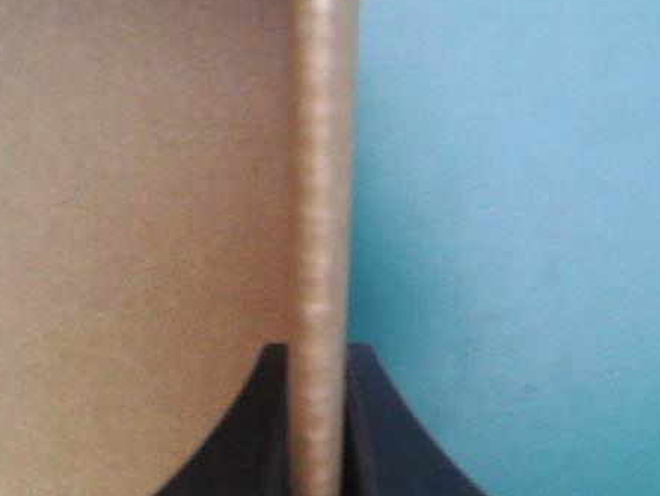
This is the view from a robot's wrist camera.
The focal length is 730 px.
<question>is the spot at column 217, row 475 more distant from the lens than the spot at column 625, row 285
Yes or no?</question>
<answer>No</answer>
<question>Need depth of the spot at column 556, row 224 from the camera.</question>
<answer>0.249 m</answer>
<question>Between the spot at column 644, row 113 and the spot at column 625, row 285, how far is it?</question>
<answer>0.057 m</answer>
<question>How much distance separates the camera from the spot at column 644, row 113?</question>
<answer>0.243 m</answer>
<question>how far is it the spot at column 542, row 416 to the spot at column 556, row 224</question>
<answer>0.065 m</answer>
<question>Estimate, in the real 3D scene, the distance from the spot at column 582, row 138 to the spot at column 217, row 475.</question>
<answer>0.200 m</answer>
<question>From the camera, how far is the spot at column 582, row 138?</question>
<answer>0.245 m</answer>
